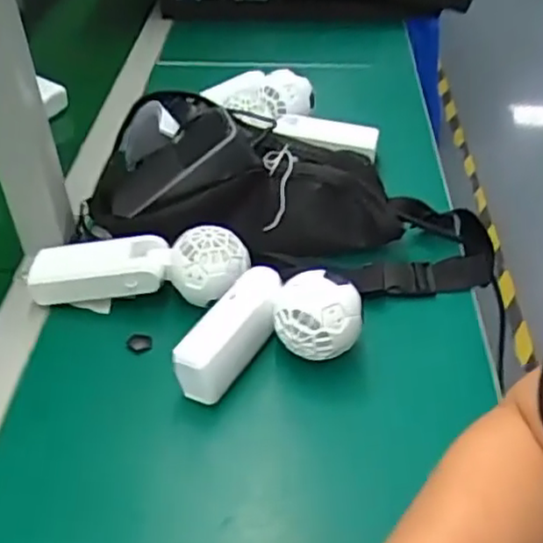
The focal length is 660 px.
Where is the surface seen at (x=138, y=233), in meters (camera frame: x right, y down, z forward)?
(-0.108, -0.030, 0.534)

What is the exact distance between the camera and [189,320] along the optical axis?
0.514 metres

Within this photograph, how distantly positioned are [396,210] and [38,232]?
0.311 metres

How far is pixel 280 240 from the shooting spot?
1.857ft

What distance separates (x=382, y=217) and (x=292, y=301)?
151 millimetres

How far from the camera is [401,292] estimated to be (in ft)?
1.775

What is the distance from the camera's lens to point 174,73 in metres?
0.889

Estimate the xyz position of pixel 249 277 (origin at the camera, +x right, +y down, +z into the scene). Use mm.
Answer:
(-16, 5, 495)

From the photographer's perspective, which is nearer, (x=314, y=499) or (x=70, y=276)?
(x=314, y=499)

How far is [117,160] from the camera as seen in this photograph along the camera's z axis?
614 mm

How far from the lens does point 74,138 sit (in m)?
0.855

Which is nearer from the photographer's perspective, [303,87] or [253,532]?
[253,532]

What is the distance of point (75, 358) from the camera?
1.621ft

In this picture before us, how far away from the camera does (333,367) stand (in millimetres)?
492

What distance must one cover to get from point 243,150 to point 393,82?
1.801 ft

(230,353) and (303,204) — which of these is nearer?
(230,353)

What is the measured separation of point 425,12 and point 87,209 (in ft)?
2.293

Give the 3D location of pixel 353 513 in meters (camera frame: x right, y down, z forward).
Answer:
(0.051, 0.151, 0.408)

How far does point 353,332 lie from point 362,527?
13.0 cm

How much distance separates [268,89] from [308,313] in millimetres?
352

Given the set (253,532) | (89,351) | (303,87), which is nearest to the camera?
(253,532)

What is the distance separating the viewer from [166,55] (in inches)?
34.45

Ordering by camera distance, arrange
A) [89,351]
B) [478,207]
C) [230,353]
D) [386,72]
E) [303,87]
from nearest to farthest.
[230,353], [89,351], [303,87], [386,72], [478,207]
